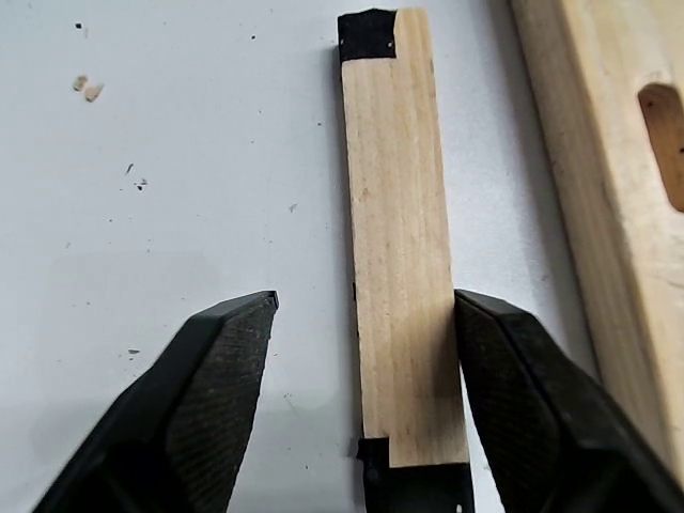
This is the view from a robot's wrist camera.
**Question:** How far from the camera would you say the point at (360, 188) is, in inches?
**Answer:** approximately 3.9 in

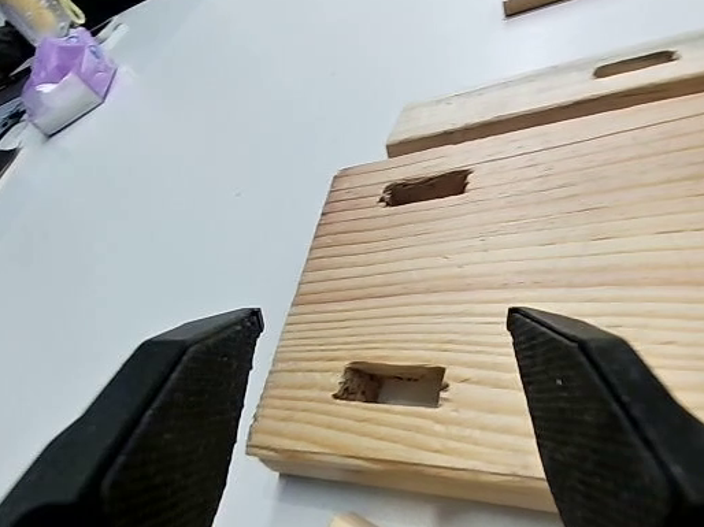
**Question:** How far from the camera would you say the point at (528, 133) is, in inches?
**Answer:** approximately 7.0 in

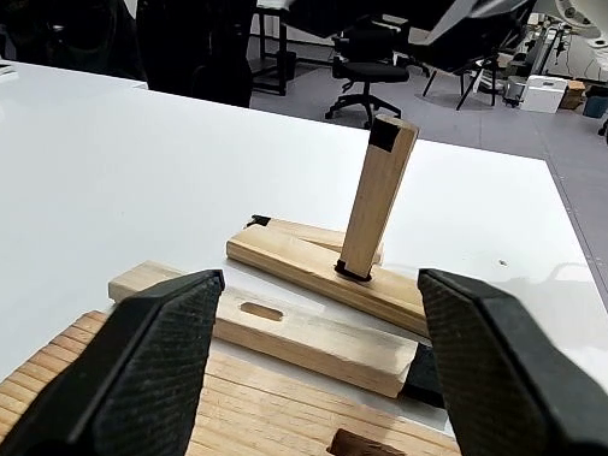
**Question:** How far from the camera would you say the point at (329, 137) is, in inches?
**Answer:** approximately 23.8 in

